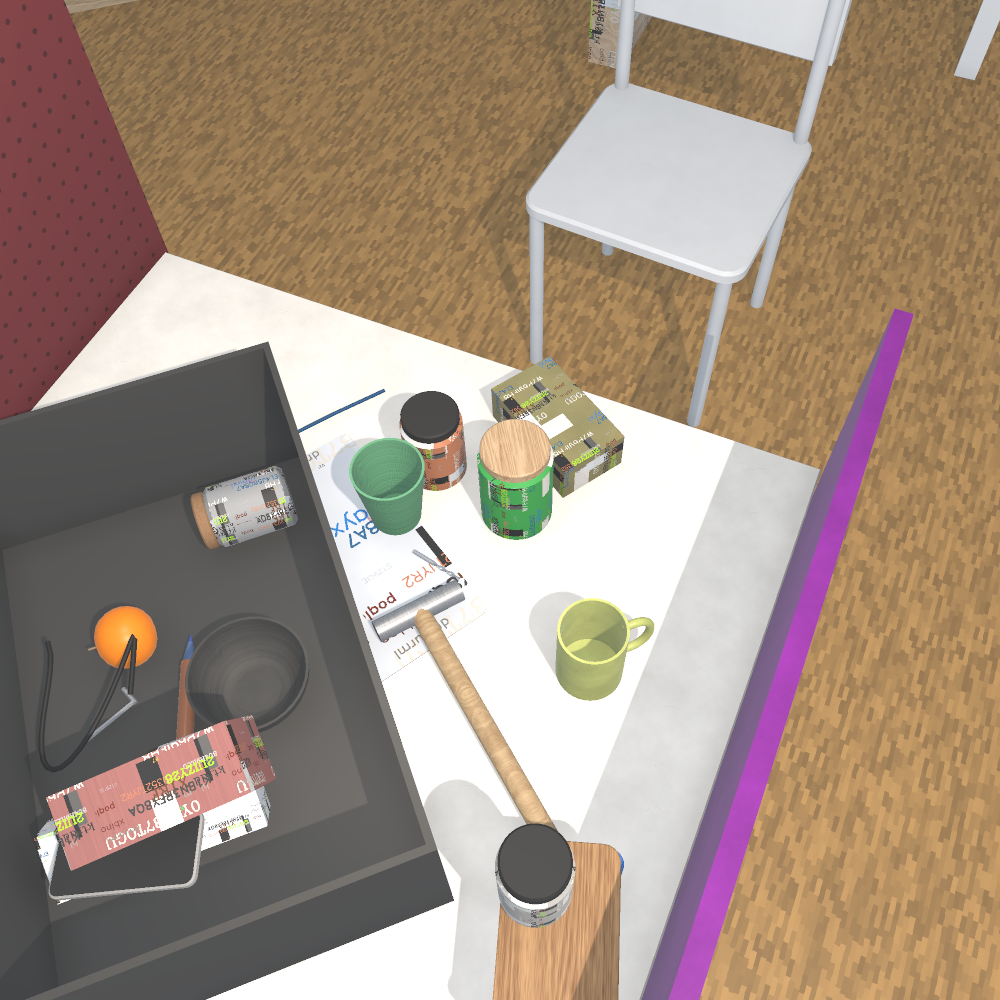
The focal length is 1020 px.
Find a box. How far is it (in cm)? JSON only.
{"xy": [160, 790], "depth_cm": 85.6}
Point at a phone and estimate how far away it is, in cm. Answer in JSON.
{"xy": [134, 866], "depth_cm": 95.3}
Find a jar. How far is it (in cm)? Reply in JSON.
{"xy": [515, 479], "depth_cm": 114.7}
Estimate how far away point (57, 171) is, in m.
1.299
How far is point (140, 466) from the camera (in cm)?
123.9
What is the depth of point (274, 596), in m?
1.228
